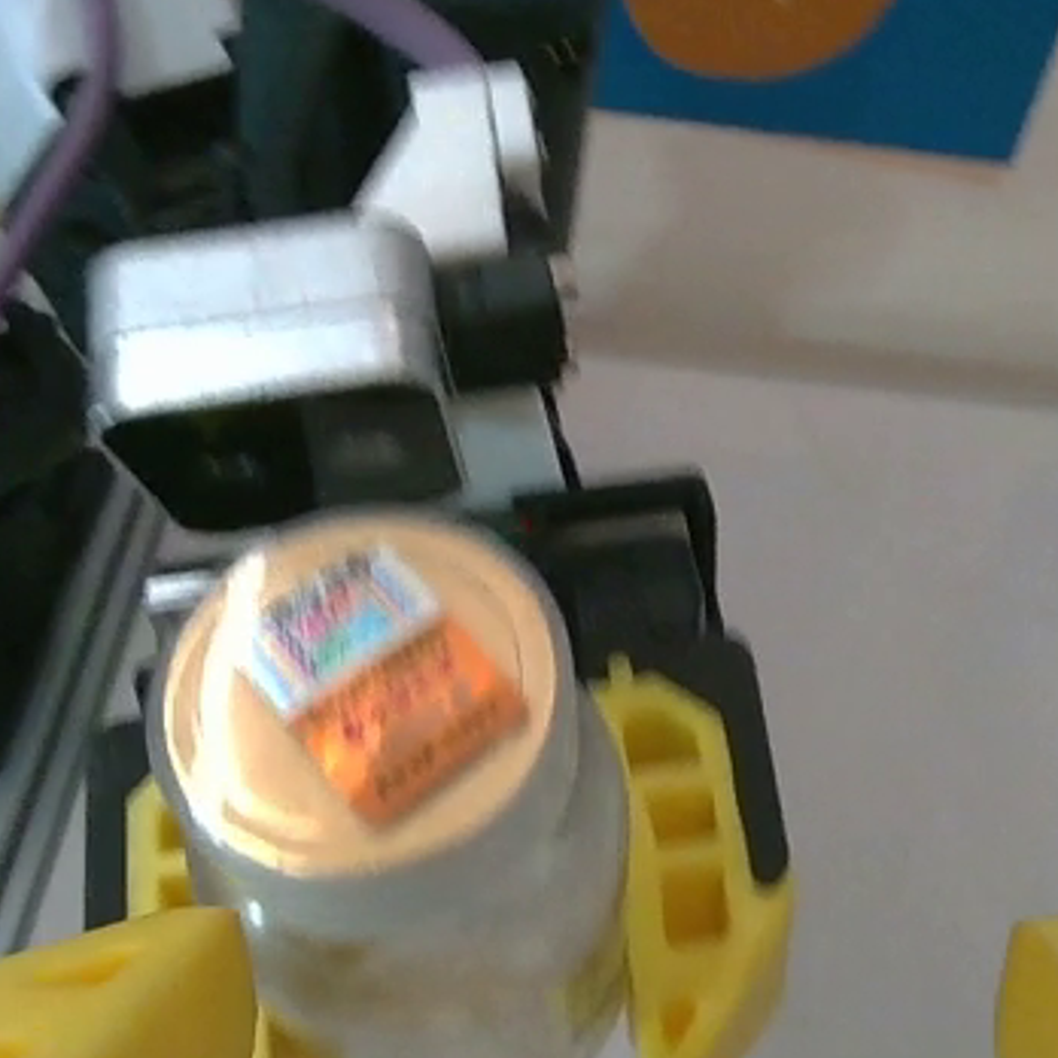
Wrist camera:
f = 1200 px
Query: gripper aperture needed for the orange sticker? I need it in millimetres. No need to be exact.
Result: 17mm.
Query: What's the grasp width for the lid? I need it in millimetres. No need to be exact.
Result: 37mm.
